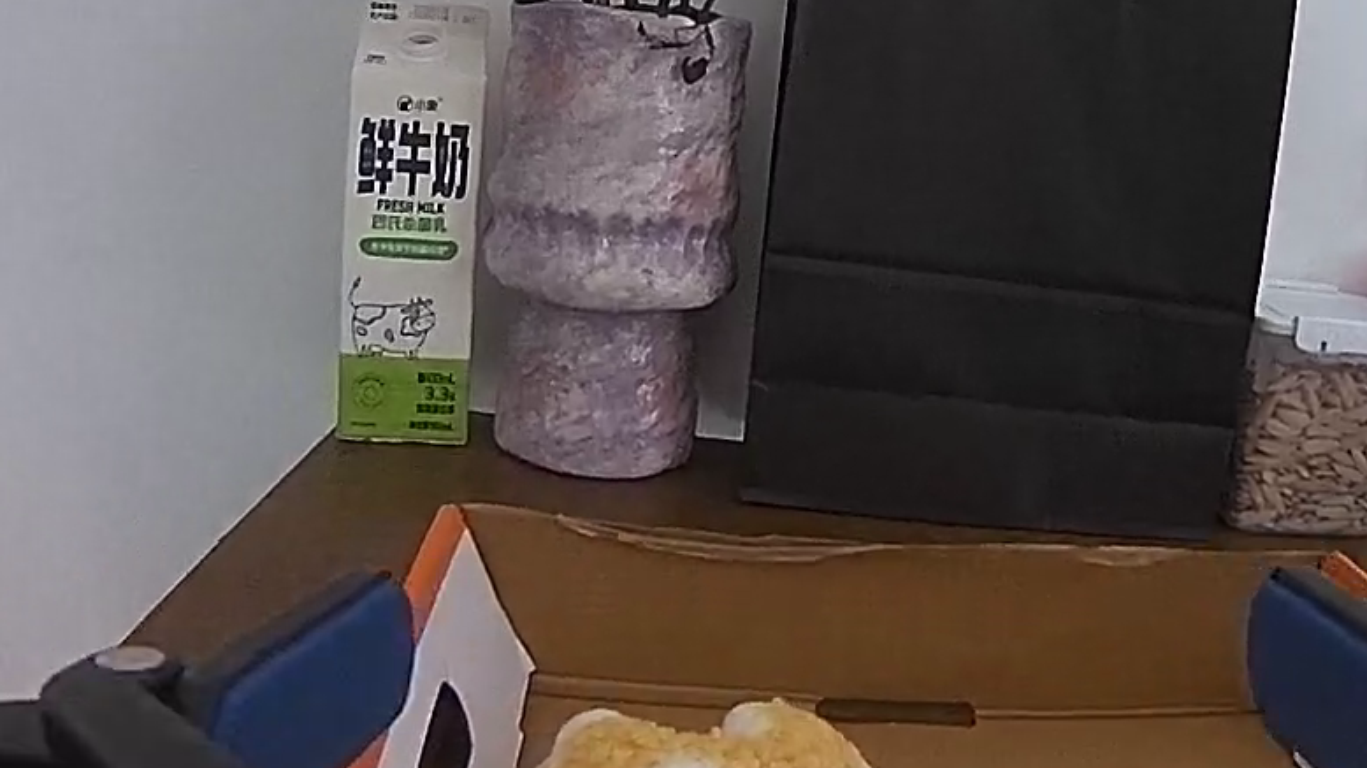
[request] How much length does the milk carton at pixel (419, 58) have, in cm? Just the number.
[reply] 23.1
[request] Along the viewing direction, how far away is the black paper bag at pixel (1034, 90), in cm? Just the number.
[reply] 64.6
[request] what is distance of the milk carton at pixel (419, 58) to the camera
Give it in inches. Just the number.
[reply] 25.4
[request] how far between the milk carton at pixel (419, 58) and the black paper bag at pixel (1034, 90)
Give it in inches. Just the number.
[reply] 12.3
